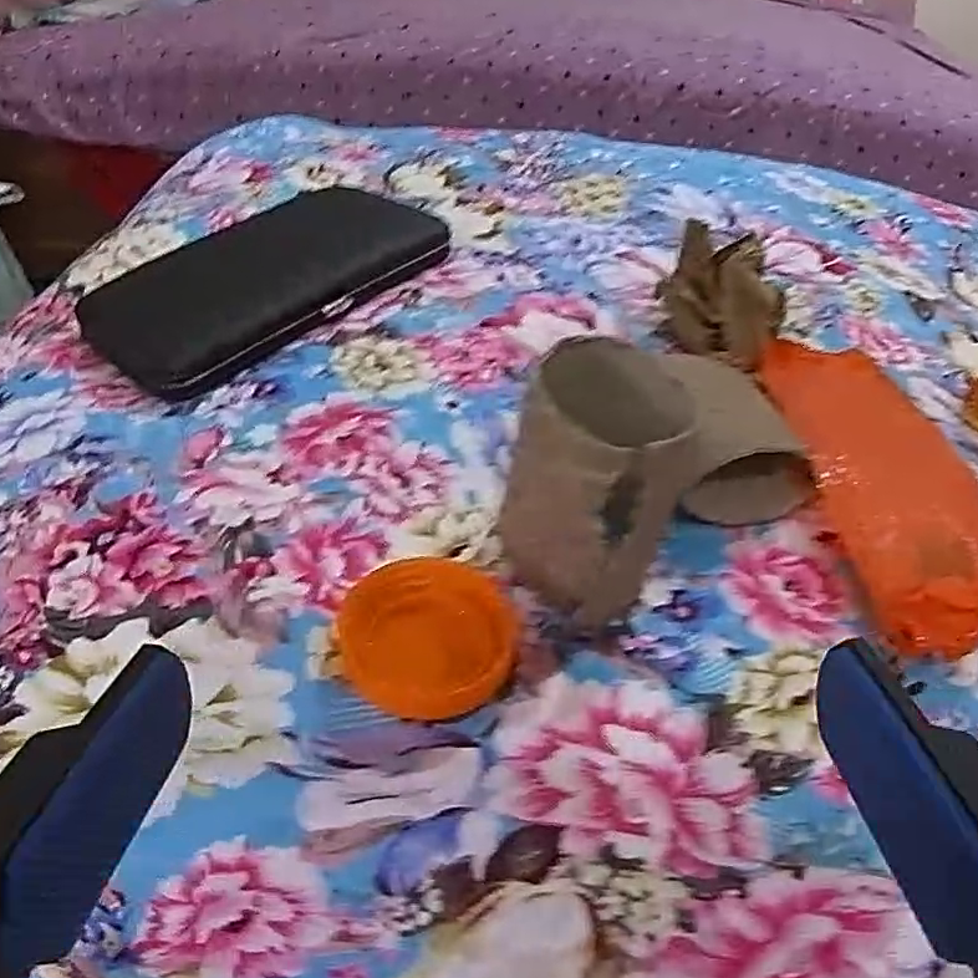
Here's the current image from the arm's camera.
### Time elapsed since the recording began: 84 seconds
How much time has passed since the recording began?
84 seconds

### Teleop here, how wide is the orange plastic lid seen at (428, 636) so I can set the jaws?
Roughly 4.3 centimeters

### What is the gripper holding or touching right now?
The gripper isn't holding anything; its jaws are open and empty.

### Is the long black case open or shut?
Shut

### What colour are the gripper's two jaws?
Dark blue and black

### Give me the depth of the orange plastic lid seen at (428, 636).
Roughly 17.0 centimeters

